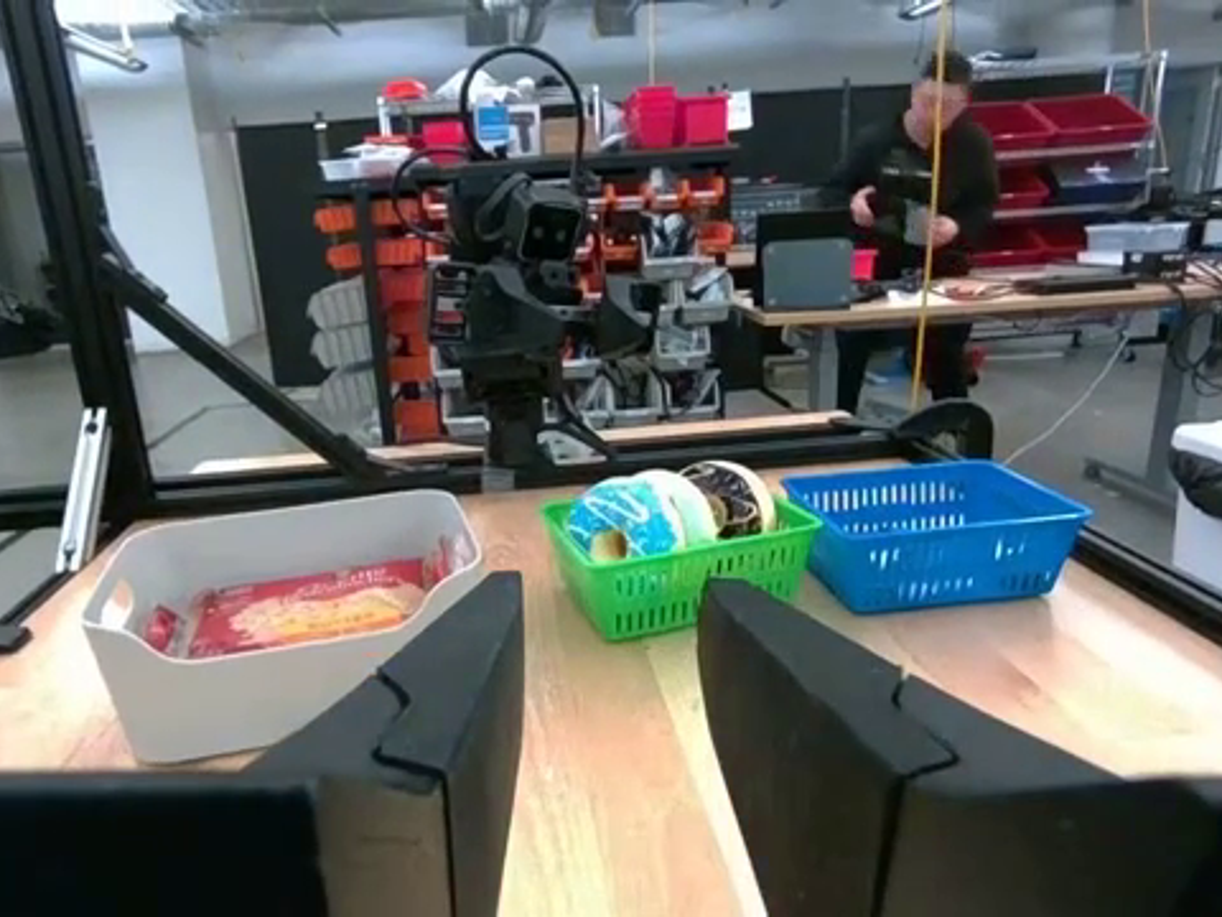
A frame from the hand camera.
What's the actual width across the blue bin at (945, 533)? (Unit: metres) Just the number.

0.151

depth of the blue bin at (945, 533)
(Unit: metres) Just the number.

0.470

